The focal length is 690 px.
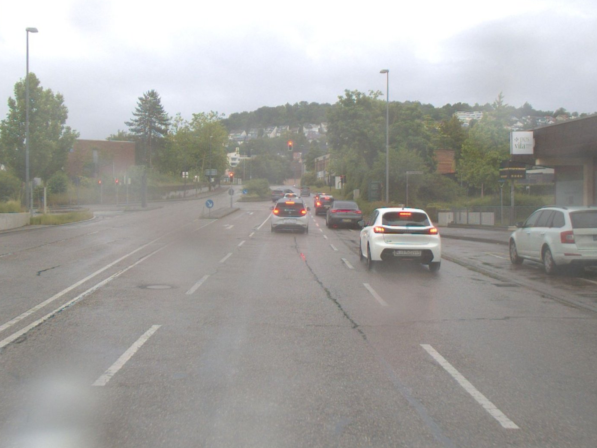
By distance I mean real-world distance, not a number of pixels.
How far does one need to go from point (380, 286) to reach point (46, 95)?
36.7 m

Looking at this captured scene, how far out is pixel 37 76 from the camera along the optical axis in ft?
122

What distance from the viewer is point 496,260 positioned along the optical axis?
18521mm

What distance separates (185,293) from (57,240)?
533 inches

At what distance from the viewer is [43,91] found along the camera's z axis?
123ft

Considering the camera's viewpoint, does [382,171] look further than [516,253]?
Yes

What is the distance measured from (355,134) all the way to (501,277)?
45.3m

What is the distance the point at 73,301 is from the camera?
34.7 ft

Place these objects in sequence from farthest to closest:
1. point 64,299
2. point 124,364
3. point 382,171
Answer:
1. point 382,171
2. point 64,299
3. point 124,364

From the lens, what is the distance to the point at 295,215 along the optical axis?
3212 centimetres

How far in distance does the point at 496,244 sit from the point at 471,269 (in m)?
7.83

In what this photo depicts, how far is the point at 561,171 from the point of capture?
95.1ft

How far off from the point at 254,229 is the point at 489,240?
11128 millimetres

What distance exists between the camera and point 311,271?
15.2 meters

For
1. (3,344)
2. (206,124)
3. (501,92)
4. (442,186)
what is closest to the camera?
(3,344)

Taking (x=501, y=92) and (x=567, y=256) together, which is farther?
(x=501, y=92)

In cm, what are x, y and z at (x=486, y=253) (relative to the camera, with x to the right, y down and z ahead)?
(554, 83, 2079)

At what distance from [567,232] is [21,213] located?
26048 millimetres

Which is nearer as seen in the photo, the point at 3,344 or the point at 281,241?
the point at 3,344

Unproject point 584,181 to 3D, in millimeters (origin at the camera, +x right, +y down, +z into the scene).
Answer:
(10837, -1553, 26843)

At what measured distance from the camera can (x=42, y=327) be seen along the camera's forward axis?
27.6 feet

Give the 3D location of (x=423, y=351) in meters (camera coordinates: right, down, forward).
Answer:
(1.30, 1.27, 7.33)

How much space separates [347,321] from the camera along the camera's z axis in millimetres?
9191
